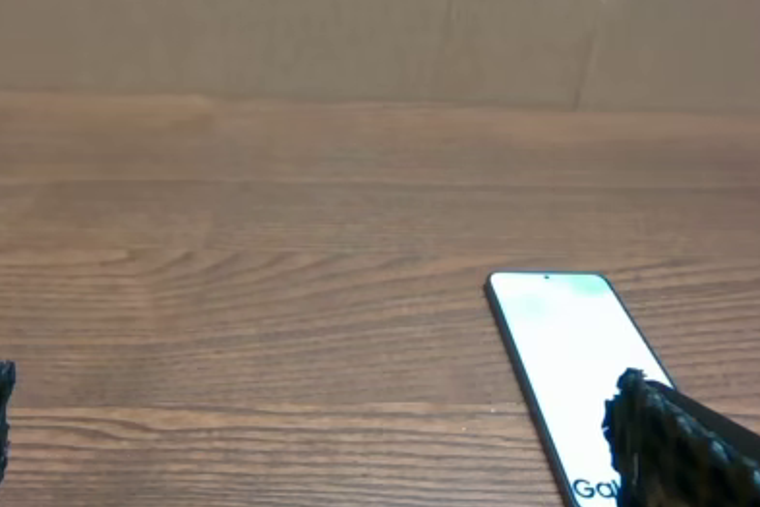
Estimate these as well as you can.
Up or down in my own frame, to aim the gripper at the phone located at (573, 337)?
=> down
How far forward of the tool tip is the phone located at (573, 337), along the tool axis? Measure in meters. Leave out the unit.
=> 0.197
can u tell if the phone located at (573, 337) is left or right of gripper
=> right
